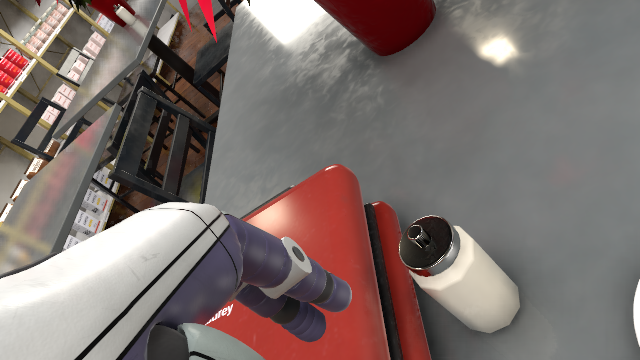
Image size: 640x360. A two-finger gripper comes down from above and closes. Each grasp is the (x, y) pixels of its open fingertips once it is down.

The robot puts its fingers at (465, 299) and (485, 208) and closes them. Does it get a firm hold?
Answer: No

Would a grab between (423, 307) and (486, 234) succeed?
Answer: No

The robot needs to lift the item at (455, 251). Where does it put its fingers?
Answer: [[405, 287], [469, 221]]

